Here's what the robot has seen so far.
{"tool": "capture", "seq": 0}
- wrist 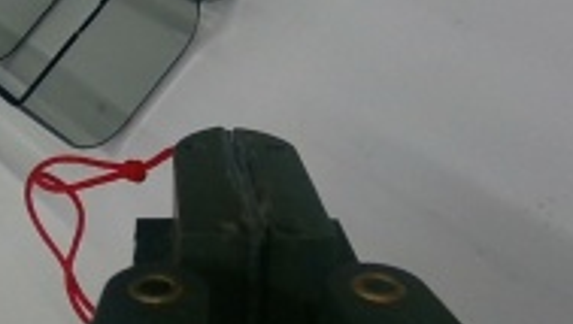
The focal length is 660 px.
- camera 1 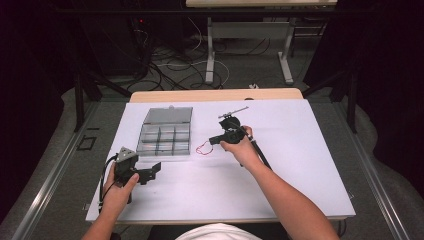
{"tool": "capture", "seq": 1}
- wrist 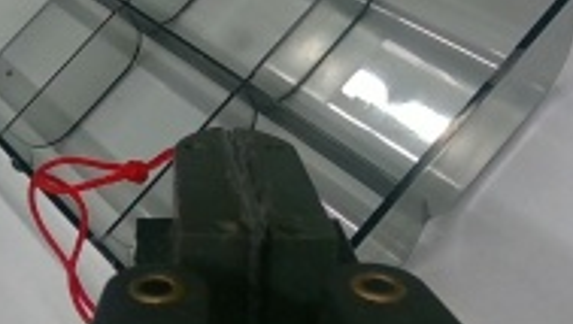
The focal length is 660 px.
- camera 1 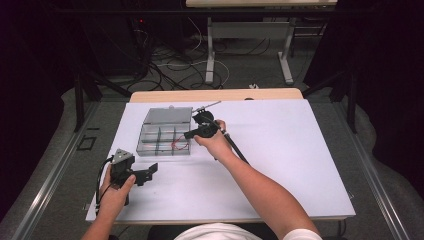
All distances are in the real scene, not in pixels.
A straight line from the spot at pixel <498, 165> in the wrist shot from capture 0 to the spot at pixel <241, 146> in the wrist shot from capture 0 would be 9.0 cm long.
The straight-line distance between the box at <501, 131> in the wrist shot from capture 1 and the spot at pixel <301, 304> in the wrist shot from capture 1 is 11.2 cm.
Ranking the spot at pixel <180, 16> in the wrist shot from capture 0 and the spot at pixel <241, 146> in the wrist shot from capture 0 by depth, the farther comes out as the spot at pixel <180, 16> in the wrist shot from capture 0.
